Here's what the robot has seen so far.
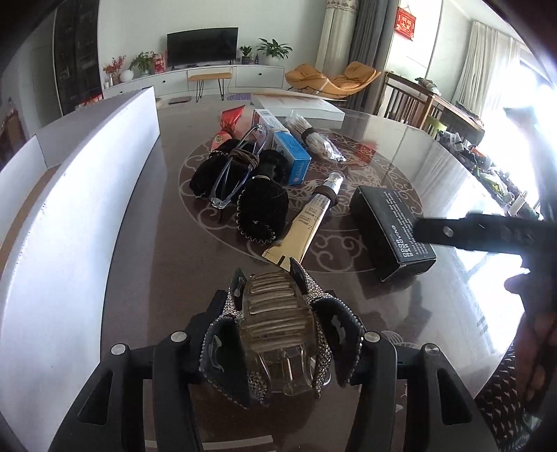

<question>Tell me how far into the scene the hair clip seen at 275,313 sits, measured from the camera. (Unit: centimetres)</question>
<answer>9.4</answer>
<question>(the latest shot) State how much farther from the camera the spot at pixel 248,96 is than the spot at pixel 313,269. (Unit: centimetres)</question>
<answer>189.8</answer>
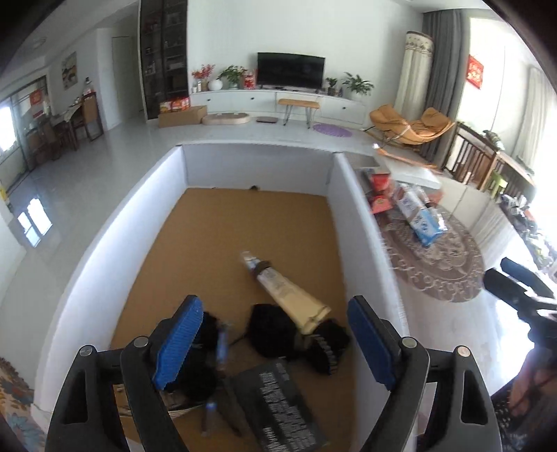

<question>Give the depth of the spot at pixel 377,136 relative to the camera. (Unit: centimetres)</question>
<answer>208.6</answer>
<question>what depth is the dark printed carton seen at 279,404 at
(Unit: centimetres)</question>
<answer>14.0</answer>
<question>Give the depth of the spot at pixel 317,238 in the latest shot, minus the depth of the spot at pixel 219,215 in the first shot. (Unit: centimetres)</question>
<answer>11.5</answer>
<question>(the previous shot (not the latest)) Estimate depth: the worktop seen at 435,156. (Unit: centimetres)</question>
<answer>45.5</answer>
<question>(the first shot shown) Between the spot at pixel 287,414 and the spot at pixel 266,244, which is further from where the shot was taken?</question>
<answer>spot at pixel 266,244</answer>
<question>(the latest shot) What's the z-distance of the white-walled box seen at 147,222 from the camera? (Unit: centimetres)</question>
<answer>27.8</answer>
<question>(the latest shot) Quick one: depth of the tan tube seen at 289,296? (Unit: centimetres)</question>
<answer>21.3</answer>
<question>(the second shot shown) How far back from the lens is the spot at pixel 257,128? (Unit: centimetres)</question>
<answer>219.6</answer>
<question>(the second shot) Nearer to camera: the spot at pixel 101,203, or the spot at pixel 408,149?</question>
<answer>spot at pixel 101,203</answer>
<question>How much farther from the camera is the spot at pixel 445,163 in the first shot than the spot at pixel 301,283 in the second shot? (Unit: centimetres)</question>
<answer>17.7</answer>
